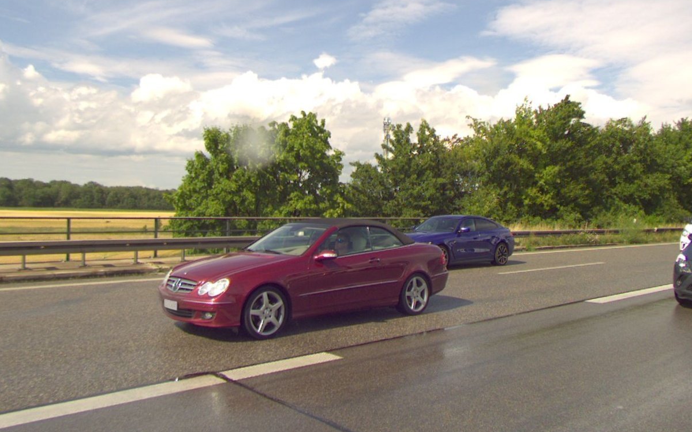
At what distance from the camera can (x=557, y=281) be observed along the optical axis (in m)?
12.6

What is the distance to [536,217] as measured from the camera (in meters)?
33.9

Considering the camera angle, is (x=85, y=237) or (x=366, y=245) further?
(x=85, y=237)

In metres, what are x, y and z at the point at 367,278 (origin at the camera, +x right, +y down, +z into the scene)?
(0.28, 0.82, 7.86)

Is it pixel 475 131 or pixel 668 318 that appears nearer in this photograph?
pixel 668 318

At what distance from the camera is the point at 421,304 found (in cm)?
866

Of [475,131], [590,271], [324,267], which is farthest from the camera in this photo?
[475,131]

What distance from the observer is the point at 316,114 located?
27.7 meters

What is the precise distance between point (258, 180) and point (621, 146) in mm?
34657

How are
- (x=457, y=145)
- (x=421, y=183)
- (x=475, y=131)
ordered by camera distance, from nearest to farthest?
1. (x=421, y=183)
2. (x=457, y=145)
3. (x=475, y=131)

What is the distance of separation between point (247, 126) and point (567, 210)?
21.2 m

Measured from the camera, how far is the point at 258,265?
22.6ft

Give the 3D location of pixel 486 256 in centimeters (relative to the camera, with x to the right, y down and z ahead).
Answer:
(399, 111, 1656)

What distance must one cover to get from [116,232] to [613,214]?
3251 cm

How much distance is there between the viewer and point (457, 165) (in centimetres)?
3346

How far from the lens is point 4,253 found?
39.7 ft

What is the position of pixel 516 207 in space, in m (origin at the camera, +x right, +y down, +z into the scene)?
(9.84, -0.50, 33.66)

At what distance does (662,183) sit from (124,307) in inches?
1861

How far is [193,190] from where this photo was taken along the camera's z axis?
84.6 feet

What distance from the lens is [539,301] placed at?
32.3 feet

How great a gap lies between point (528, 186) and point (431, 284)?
27.7 metres

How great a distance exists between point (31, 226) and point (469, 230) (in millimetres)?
11310

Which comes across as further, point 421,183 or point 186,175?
point 421,183
